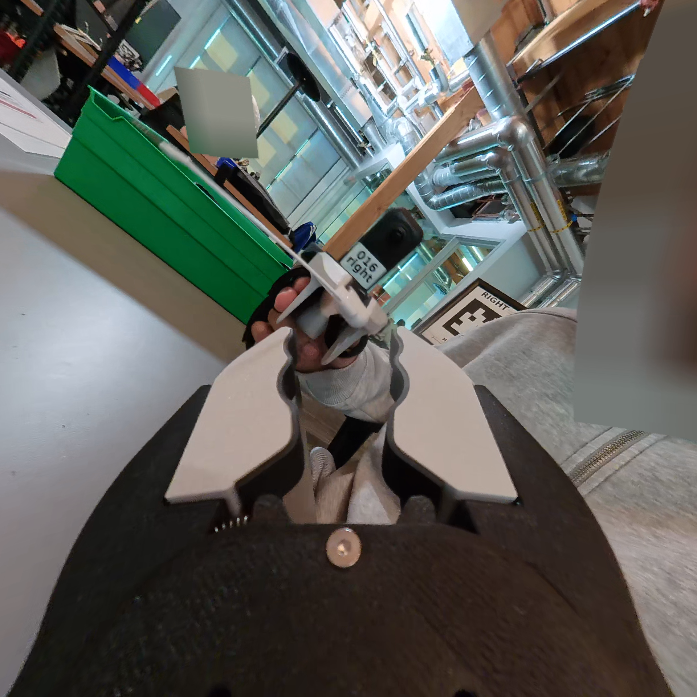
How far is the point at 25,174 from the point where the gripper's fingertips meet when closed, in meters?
0.383

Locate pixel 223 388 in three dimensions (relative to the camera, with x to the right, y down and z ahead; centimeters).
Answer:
(-3.8, 1.2, 9.0)

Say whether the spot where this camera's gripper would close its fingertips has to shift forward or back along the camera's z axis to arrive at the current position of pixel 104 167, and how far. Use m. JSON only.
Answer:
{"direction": "forward", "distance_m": 0.182}

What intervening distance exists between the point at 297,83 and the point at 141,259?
3267mm

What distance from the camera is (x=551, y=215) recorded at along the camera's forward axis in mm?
2440

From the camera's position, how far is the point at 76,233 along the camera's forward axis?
0.277 meters

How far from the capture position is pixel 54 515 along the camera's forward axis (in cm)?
11.7

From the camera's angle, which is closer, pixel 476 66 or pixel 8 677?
pixel 8 677

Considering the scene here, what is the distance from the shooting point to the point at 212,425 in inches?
3.06

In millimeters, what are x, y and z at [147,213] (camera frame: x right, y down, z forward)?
(-241, -162, 350)

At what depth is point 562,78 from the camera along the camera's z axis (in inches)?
101.29

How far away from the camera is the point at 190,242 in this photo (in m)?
0.370

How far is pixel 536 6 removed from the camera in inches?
91.64

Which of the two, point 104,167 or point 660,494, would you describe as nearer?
point 660,494

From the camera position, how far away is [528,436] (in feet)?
0.246

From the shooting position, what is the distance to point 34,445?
129 millimetres

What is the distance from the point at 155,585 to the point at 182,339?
27.0 centimetres

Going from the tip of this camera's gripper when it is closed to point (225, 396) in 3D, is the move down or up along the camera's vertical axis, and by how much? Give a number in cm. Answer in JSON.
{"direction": "down", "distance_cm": 2.4}

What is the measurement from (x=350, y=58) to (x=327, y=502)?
4.993 m

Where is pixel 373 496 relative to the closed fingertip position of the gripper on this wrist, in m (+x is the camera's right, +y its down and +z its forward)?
(0.026, 0.156, 0.146)

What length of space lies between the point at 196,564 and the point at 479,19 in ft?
10.131

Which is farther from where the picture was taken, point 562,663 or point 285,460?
point 285,460

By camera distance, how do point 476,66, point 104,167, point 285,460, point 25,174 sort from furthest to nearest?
point 476,66 → point 104,167 → point 25,174 → point 285,460

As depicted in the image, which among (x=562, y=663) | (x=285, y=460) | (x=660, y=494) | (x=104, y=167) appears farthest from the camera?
(x=104, y=167)

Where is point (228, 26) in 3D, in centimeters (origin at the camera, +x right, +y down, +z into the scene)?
(-203.5, -544.9, 494.6)

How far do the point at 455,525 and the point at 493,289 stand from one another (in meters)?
1.026

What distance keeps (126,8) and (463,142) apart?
8.178ft
